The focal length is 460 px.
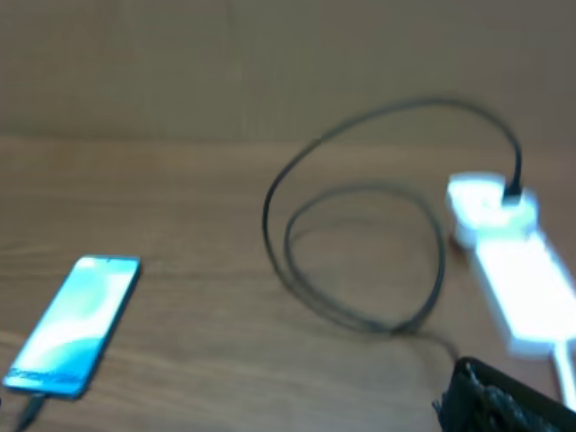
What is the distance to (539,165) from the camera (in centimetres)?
59.8

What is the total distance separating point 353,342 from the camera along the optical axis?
1.314 ft

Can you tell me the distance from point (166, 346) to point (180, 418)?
7.0 cm

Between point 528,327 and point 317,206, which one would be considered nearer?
point 528,327

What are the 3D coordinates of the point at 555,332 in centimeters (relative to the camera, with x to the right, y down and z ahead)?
(20.0, 8.8, 37.6)

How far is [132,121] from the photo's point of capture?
687 mm

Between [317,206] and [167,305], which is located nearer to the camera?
[167,305]

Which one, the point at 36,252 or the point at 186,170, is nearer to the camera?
the point at 36,252

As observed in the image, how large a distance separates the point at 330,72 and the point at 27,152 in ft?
1.58

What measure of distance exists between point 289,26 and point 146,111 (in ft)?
0.82

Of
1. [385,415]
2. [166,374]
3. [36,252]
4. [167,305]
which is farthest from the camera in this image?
[36,252]

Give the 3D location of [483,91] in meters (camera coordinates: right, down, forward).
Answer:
(0.235, -0.152, 0.593)

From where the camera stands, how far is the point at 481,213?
17.54 inches

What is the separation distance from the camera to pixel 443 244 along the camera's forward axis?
0.49m

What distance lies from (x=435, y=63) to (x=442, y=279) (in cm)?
27.8

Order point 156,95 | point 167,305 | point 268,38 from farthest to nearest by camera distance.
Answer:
point 156,95 → point 268,38 → point 167,305

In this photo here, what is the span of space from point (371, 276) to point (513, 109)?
30.7 centimetres

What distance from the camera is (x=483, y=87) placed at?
58.9 centimetres

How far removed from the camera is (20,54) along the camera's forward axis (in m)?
0.64

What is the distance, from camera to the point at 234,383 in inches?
14.57

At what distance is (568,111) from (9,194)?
72.6cm

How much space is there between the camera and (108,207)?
1.838ft

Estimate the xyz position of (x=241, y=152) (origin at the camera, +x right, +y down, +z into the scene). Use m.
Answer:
(-0.068, -0.091, 0.655)
